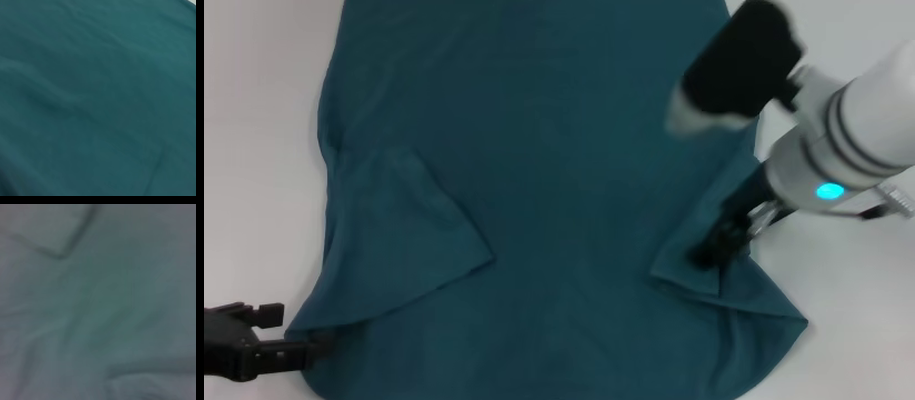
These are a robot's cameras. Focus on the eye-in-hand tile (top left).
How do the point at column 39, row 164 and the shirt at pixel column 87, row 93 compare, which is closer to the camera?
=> the point at column 39, row 164
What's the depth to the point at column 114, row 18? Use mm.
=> 534 millimeters
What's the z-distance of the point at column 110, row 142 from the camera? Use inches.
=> 13.5 inches
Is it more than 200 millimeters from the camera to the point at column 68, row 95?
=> yes
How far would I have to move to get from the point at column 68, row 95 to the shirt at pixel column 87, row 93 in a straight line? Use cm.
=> 2.3 centimeters
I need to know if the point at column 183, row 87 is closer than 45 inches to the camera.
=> yes
